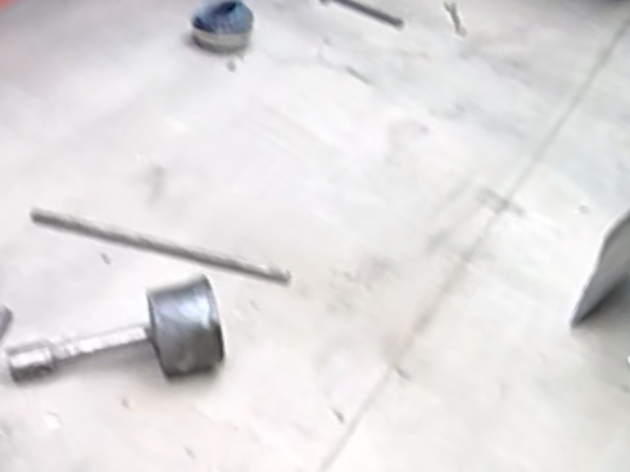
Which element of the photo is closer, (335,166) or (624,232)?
(624,232)

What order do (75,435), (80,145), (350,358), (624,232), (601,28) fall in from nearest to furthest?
(75,435)
(350,358)
(624,232)
(80,145)
(601,28)

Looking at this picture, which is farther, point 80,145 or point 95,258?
point 80,145

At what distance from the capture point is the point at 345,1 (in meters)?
2.674

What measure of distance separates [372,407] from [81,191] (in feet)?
2.483

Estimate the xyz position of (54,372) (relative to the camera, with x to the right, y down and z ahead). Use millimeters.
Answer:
(-389, 204, 1294)

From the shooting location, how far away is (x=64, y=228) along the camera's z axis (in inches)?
62.81

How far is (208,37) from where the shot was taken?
228.9 centimetres

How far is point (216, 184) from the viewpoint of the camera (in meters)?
1.751

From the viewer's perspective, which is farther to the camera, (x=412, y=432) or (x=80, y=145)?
(x=80, y=145)

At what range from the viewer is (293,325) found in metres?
1.483

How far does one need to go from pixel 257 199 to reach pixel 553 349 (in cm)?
62.9

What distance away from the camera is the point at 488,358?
4.773 feet

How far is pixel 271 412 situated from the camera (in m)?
1.320

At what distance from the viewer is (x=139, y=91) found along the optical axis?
6.774ft

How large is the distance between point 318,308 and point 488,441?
37.8 cm

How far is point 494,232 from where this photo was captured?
1.804 m

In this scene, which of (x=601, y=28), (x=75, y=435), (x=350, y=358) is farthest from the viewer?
(x=601, y=28)

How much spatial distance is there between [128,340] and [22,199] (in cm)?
52.1

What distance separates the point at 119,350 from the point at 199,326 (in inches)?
6.47

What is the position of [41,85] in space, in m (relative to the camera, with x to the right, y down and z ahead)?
(-0.646, -0.357, 2.050)

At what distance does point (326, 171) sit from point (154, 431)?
75.8 centimetres

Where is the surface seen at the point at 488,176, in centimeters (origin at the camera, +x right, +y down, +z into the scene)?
(37.8, -13.0, 191.7)
